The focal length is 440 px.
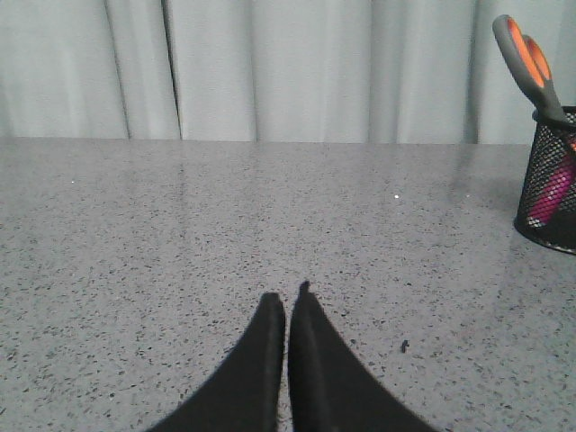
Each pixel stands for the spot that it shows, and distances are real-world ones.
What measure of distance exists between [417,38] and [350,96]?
4.30 inches

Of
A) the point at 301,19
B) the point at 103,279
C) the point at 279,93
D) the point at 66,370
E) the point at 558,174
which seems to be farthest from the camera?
the point at 279,93

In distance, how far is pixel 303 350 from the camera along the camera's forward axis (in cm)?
8.5

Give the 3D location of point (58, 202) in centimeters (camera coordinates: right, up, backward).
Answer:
(-22.1, -0.4, -42.9)

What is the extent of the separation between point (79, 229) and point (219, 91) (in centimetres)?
29.6

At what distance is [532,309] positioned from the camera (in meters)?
0.273

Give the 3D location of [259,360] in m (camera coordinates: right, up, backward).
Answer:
(-0.005, -0.029, -0.080)

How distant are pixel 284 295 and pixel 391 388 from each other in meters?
0.091

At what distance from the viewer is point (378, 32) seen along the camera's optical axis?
0.593 m

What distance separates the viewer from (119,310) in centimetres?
27.0

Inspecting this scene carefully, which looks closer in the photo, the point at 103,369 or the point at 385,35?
the point at 103,369

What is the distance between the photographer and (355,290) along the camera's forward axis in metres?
0.290

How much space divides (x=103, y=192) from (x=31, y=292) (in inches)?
6.94

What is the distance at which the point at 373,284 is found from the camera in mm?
296

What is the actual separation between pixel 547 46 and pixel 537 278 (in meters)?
0.396

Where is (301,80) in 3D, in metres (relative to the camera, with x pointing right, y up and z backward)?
(0.017, 0.163, -0.615)

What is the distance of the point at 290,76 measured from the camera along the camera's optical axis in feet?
2.020

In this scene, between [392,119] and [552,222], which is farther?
[392,119]

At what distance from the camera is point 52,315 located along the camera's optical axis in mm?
267

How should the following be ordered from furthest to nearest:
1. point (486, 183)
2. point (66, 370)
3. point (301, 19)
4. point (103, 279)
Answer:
point (301, 19)
point (486, 183)
point (103, 279)
point (66, 370)

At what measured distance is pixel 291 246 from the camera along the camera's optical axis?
0.344m

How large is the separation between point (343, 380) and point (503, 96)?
626 mm

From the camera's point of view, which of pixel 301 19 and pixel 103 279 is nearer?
pixel 103 279
